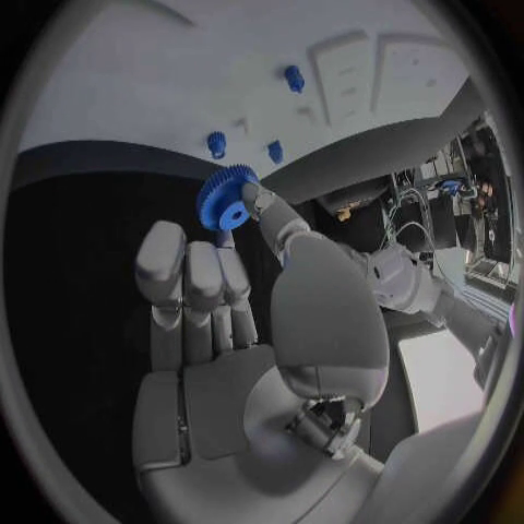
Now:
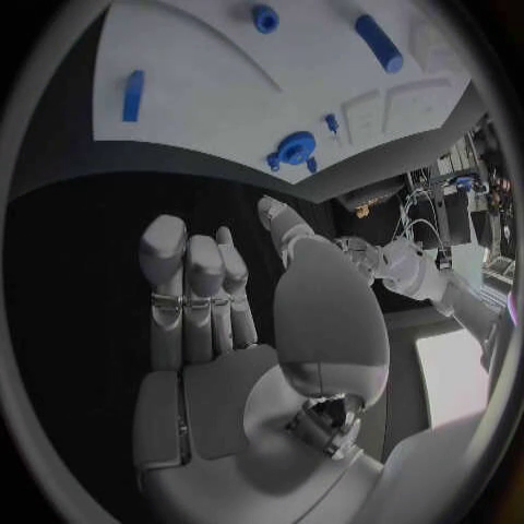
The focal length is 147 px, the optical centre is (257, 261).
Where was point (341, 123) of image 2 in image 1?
[309, 82]
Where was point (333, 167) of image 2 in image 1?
[307, 159]
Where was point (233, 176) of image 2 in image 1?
[175, 169]
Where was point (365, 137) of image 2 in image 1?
[347, 112]
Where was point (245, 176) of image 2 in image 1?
[191, 168]
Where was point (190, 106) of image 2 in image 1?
out of view
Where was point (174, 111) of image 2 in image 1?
out of view
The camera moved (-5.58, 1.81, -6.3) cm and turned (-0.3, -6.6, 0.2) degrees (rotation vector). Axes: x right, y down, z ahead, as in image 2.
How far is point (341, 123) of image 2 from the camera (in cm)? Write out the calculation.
Match in image 1: (309, 82)
Lens distortion: too large to triangulate
Depth ≈ 15.5 cm
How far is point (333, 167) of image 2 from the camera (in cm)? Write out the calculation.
Match in image 1: (307, 159)
Lens distortion: too large to triangulate
Depth ≈ 31.8 cm
